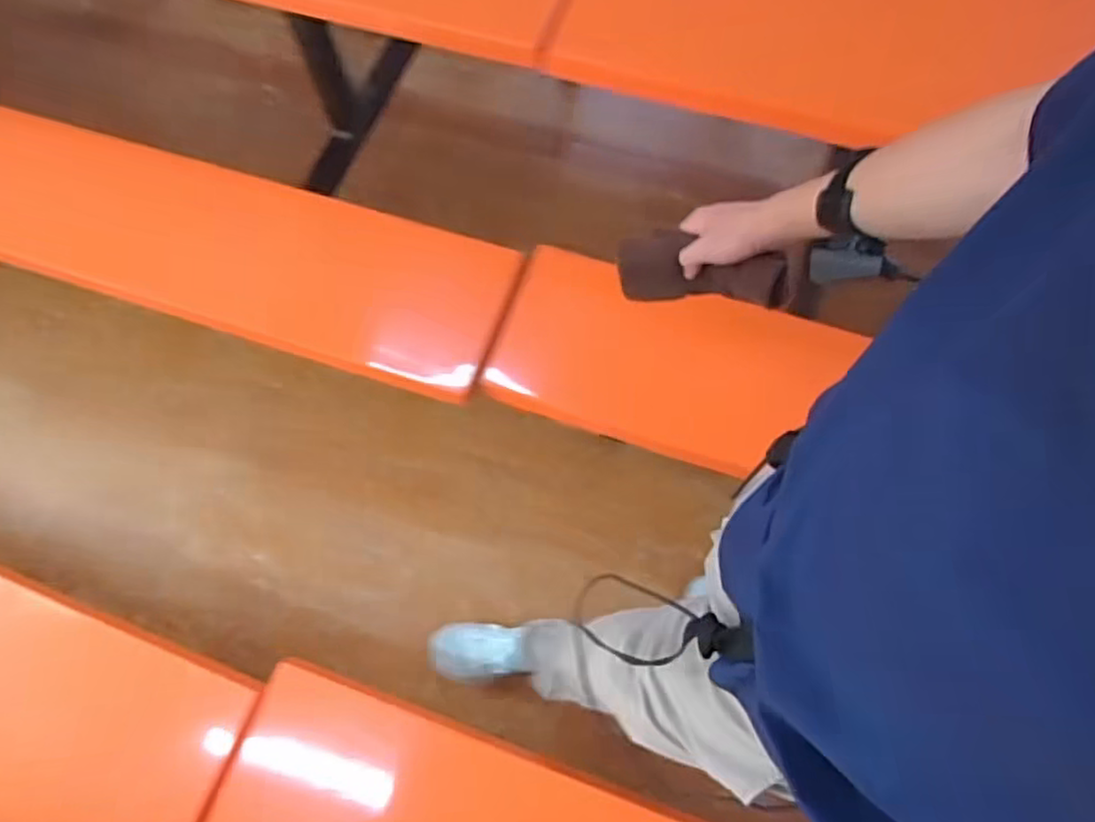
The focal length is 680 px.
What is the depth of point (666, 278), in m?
0.72
